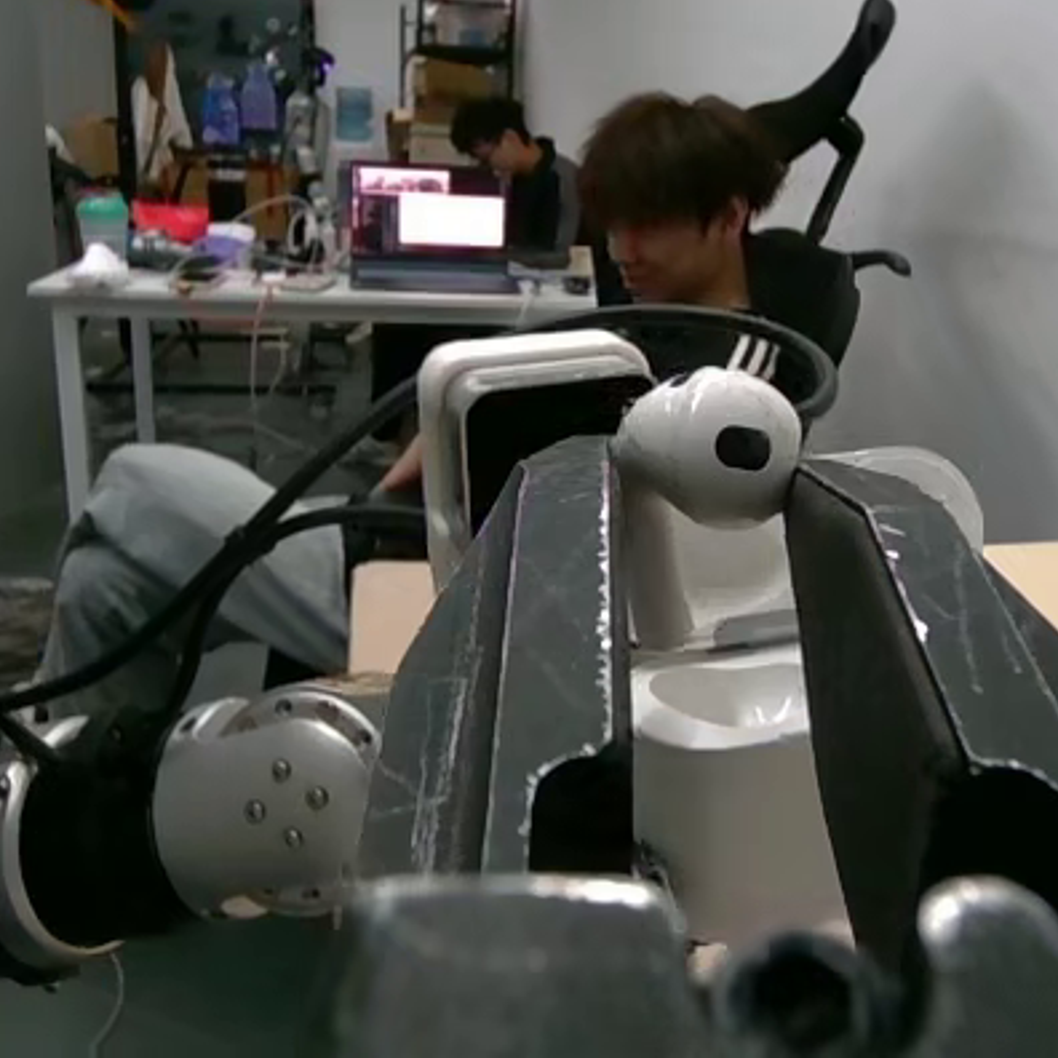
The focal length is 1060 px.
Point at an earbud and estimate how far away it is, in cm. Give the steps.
Position in the image: (709, 442)
Edges: (628, 416), (792, 471)
Apparent size = sqrt((792 - 628)**2 + (471 - 416)**2) = 173 px
Actual size ~ 1.7 cm
Depth = focal length * actual size / apparent size = 1060 * 1.7 / 173 = 10.4 cm
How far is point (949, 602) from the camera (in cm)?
6.9
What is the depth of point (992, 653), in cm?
6.5
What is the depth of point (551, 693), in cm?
6.1
